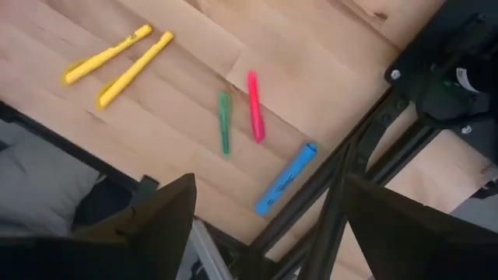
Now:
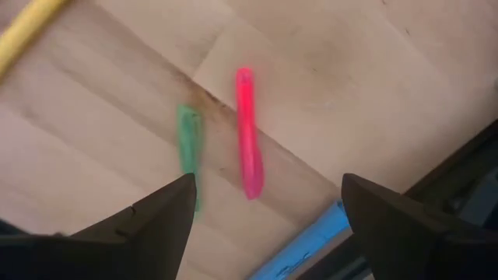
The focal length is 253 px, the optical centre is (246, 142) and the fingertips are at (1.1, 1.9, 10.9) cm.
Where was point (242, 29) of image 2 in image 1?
[249, 52]
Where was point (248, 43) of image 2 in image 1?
[253, 59]
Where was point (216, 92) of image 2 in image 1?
[238, 85]
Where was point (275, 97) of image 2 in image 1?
[268, 86]
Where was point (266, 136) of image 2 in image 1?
[265, 107]
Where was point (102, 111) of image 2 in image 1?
[178, 98]
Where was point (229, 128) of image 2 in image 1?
[245, 104]
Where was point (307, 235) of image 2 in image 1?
[291, 164]
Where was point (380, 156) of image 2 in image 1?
[327, 117]
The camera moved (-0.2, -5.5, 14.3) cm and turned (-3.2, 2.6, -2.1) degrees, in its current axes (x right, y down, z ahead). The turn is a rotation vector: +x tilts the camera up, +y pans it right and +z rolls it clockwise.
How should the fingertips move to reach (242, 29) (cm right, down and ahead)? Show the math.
Same point in image 1: (249, 52)
Lens distortion: small
Without the rotation = (249, 52) rotated by (3.2, -2.6, 2.1) degrees = (241, 36)
Shift in y = 36 - 29 = 7 px, too small to triangulate
Depth ≈ 14.0 cm
Right of the camera = (x - centre x) × depth / focal length = (242 - 246) × 14.0 / 253 = -0.2 cm
Down from the camera = (y - centre y) × depth / focal length = (29 - 142) × 14.0 / 253 = -6.3 cm
Offset = (right, down, depth) - fingertips = (-0.2, -6.3, 14.0) - (1.1, 1.9, 10.9) = (-1.3, -8.2, 3.1) cm
Would the fingertips close on that exact spot? no
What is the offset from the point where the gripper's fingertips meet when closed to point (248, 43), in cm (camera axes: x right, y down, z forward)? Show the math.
Same point in image 1: (253, 59)
Lens distortion: small
Without the rotation = (253, 59) rotated by (3.2, -2.6, 2.1) degrees = (245, 43)
Shift in x = 245 - 248 = -3 px, too small to triangulate
Depth ≈ 14.3 cm
Right of the camera = (x - centre x) × depth / focal length = (248 - 246) × 14.3 / 253 = 0.1 cm
Down from the camera = (y - centre y) × depth / focal length = (43 - 142) × 14.3 / 253 = -5.6 cm
Offset = (right, down, depth) - fingertips = (0.1, -5.6, 14.3) - (1.1, 1.9, 10.9) = (-1.0, -7.5, 3.4) cm
Would the fingertips close on that exact spot? no
